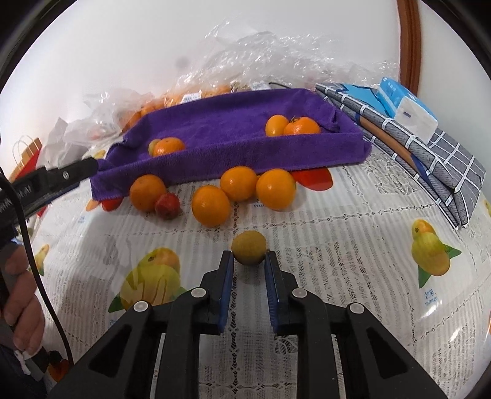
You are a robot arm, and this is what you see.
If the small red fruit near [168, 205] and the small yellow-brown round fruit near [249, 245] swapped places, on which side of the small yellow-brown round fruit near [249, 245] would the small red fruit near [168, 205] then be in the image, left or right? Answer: right
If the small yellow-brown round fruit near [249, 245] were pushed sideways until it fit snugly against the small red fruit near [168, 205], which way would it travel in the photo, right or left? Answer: left
